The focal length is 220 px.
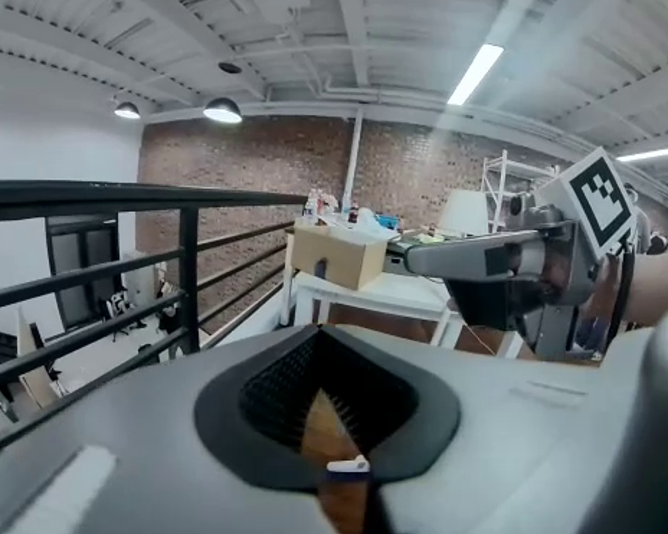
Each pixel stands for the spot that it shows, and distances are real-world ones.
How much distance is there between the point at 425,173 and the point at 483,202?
109.25 inches

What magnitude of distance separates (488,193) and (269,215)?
371.2cm

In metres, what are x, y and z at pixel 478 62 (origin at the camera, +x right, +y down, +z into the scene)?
(1.307, -1.642, 1.163)

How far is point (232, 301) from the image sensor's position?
1.119 m

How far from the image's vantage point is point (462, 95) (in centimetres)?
177.7

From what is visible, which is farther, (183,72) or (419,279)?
(183,72)

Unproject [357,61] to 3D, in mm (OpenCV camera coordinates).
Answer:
(347, -2418, 1876)

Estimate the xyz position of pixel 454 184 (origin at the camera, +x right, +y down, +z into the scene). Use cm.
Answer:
(194.6, -123.2, 308.9)

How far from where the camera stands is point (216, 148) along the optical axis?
3.554m

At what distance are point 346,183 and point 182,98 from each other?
3913mm

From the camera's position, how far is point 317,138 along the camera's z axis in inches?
127.08

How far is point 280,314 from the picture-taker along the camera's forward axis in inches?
66.09

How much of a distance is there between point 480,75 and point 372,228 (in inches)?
73.39

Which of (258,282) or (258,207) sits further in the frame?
(258,207)

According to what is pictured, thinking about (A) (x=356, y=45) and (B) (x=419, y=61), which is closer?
(A) (x=356, y=45)

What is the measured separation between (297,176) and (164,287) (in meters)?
4.170

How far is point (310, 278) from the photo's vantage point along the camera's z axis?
679 millimetres

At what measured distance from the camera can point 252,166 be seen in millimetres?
3544

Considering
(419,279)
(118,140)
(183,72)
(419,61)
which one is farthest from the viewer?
(118,140)

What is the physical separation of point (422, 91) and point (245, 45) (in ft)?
9.294

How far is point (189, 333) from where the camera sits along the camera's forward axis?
0.812m

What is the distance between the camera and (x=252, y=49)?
193.2cm

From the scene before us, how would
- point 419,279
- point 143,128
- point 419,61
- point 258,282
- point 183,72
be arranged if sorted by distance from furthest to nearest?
point 143,128, point 183,72, point 419,61, point 258,282, point 419,279
